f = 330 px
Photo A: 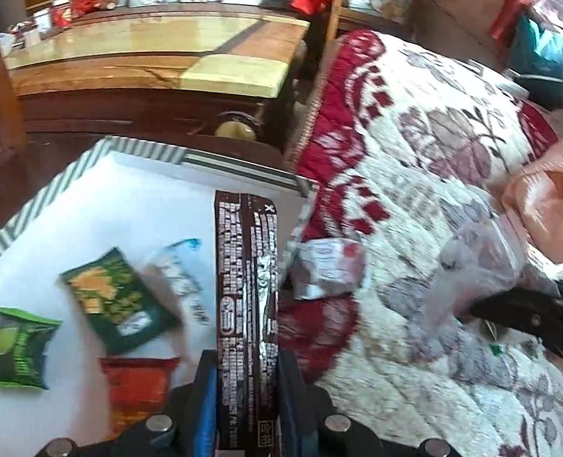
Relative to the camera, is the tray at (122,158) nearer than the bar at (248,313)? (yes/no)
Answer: no
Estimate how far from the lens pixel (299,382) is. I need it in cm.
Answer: 9.5 cm
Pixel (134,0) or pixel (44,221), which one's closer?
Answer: pixel (44,221)
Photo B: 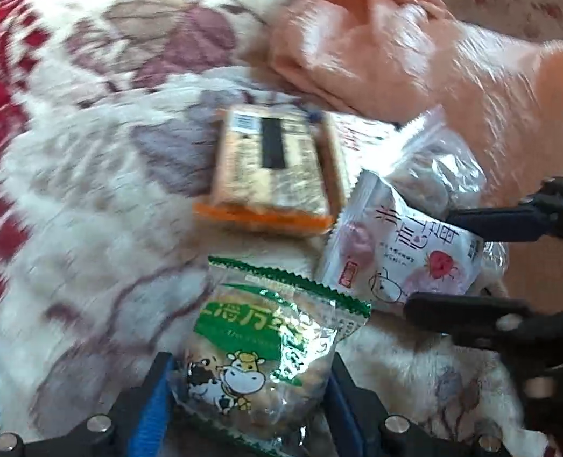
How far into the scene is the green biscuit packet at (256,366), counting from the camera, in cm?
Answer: 9.5 cm
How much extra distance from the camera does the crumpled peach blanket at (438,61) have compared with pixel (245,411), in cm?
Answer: 12.6 cm
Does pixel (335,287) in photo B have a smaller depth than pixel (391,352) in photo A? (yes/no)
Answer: yes
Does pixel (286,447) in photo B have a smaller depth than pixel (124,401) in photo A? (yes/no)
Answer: yes
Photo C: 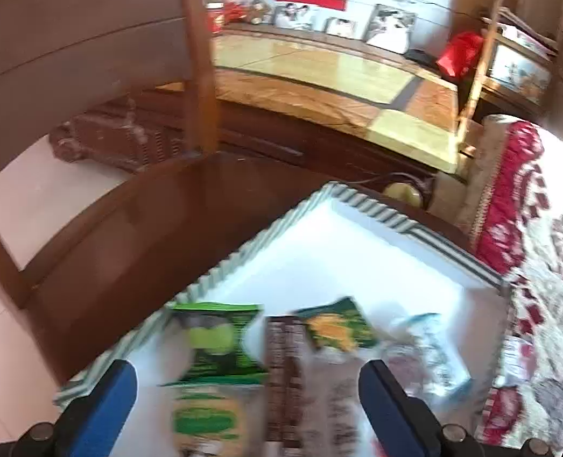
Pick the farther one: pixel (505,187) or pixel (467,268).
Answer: pixel (505,187)
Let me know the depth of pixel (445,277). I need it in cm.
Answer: 30.6 cm
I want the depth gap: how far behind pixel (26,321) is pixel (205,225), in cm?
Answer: 11.1 cm
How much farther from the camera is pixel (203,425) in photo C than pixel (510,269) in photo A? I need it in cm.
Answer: 4.9 cm
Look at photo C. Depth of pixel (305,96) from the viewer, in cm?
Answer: 62.8 cm
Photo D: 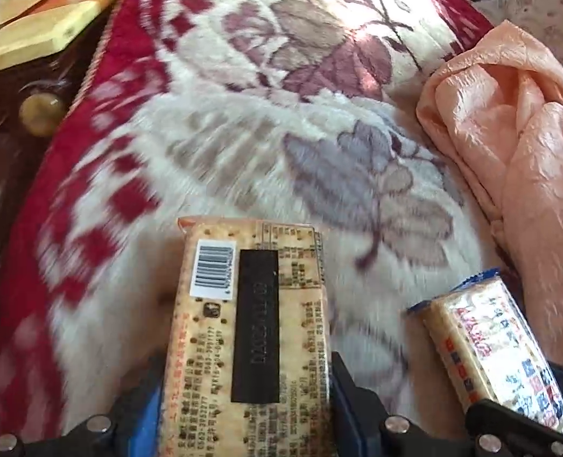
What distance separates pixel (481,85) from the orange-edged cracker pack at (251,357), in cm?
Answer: 33.4 cm
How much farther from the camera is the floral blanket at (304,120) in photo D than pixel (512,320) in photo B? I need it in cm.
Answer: 14.7 cm
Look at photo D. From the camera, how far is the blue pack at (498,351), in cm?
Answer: 13.0 cm
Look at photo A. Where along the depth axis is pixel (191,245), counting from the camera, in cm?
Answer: 21.8 cm
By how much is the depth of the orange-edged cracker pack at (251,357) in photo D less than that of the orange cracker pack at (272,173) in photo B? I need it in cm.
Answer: 7.1 cm
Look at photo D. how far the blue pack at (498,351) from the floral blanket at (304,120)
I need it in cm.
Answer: 19.5 cm
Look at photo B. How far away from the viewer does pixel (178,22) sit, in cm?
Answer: 27.5 cm
